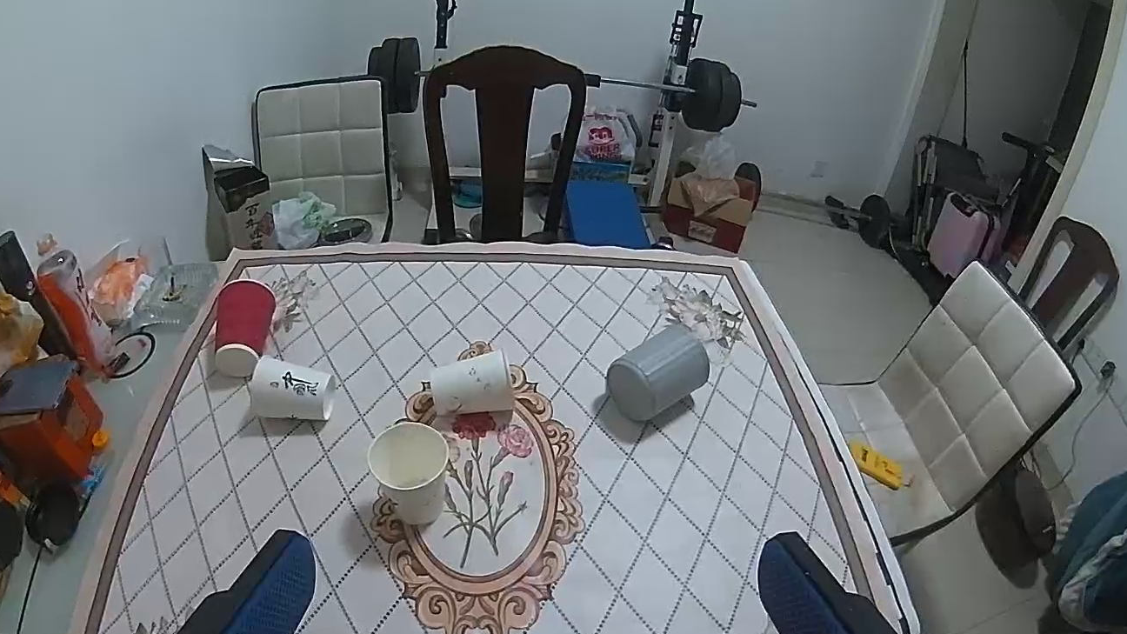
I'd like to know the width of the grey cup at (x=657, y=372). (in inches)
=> Something like 3.2 inches.
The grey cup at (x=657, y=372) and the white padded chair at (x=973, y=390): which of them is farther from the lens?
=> The white padded chair, I'd say.
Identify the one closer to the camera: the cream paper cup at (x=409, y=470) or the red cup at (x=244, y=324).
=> Pretty sure it's the cream paper cup.
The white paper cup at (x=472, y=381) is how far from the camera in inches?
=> Estimated at 23.0 inches.
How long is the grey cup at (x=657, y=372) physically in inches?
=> Best guess, 5.1 inches.
